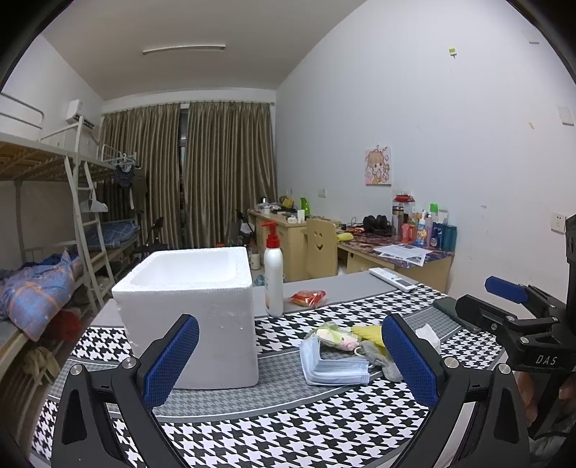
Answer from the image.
Point column 224, row 112 has a depth from the camera of 3.17 m.
The real-world distance between point column 216, row 265 and point column 341, row 100 is approximately 2.17 m.
The distance from point column 205, row 181 to point column 224, row 112 is 1.29 m.
Point column 109, row 210 lies at roughly 2.78 m from the camera.
distance from point column 296, row 272 to point column 247, row 166 is roughly 2.40 m
